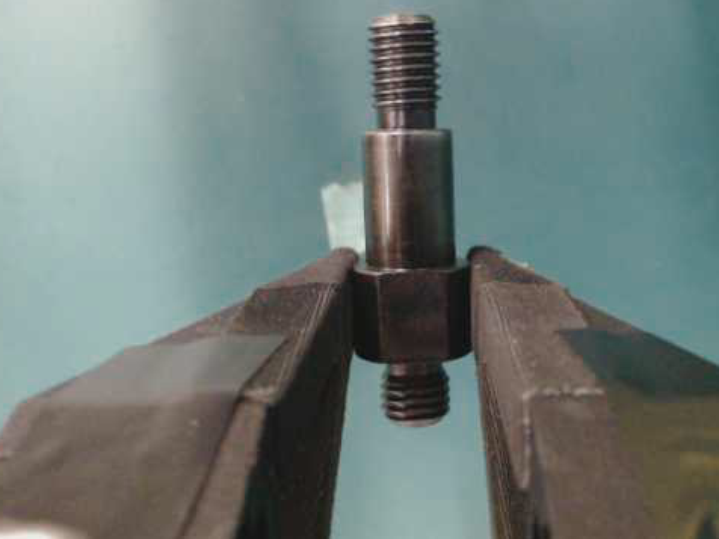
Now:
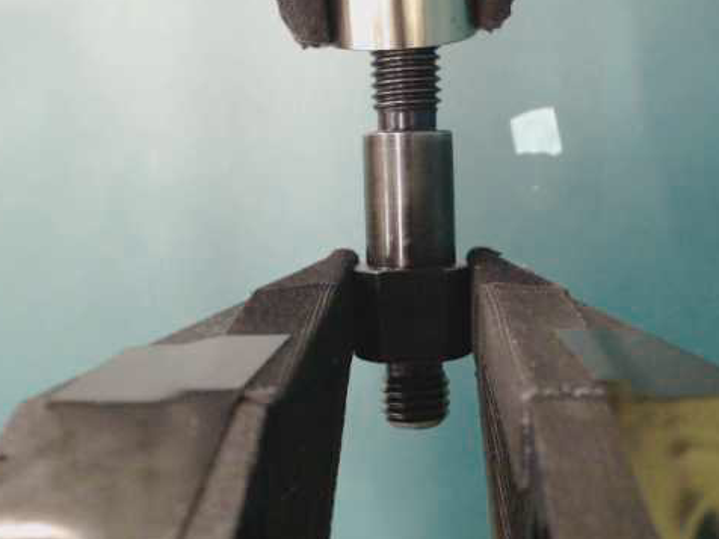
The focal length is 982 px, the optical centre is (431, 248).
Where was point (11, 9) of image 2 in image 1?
out of view
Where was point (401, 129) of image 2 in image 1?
moved
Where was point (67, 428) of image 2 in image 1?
on the gripper
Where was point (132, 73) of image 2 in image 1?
out of view
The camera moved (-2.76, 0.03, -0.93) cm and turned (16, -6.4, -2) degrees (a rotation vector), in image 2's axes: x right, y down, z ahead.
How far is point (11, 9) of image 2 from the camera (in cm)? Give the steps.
In image 1: out of view, so can't triangulate
Depth by eye ≈ 25.9 cm
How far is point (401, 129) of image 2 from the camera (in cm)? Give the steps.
In image 1: it moved, so can't triangulate
Depth by eye ≈ 14.4 cm
